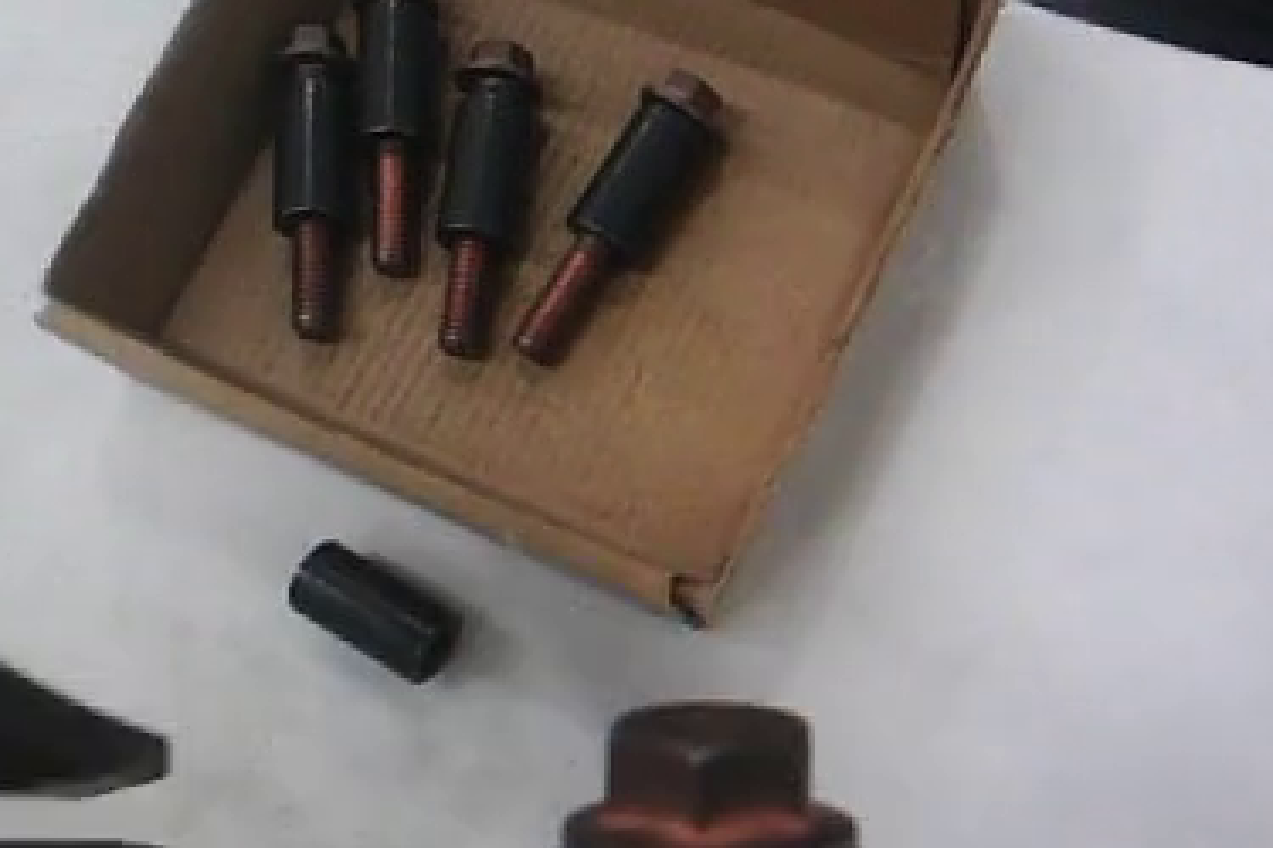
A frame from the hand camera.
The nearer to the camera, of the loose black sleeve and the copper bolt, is the copper bolt.
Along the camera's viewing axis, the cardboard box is 34 cm out.
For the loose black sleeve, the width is 2 cm.
